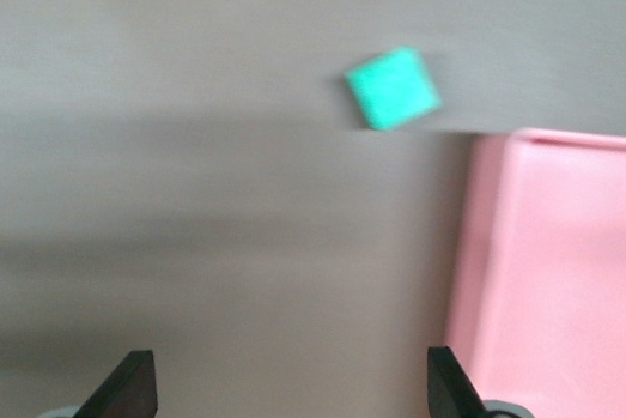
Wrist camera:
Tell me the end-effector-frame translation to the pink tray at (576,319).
25.0 cm to the right, 9.4 cm down, 25.3 cm forward
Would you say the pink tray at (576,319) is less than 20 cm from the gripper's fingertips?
No
